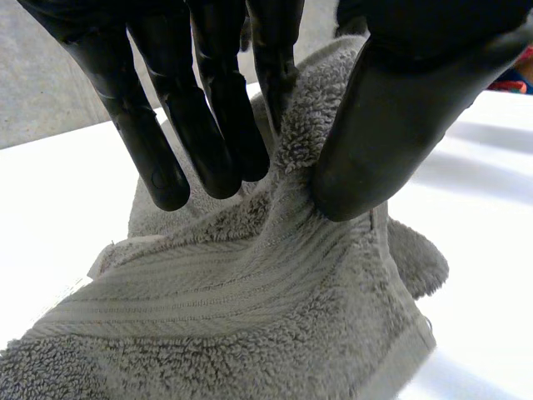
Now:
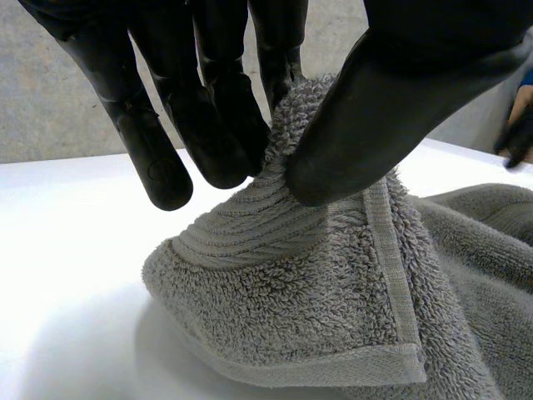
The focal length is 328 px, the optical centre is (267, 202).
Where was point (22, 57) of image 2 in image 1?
out of view
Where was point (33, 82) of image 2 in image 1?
out of view
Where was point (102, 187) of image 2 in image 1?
out of view
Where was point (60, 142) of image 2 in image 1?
out of view
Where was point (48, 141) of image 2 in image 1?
out of view
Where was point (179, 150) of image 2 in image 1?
[75, 131]
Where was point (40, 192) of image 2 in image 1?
out of view
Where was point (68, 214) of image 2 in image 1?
out of view
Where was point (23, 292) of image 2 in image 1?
out of view
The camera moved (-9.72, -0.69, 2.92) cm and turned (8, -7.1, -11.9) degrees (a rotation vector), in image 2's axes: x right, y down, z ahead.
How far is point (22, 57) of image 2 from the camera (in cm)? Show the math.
Same point in image 1: out of view, so can't triangulate
Estimated depth: about 57.3 cm
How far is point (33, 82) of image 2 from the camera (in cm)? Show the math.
Same point in image 1: out of view, so can't triangulate
Estimated depth: about 59.2 cm
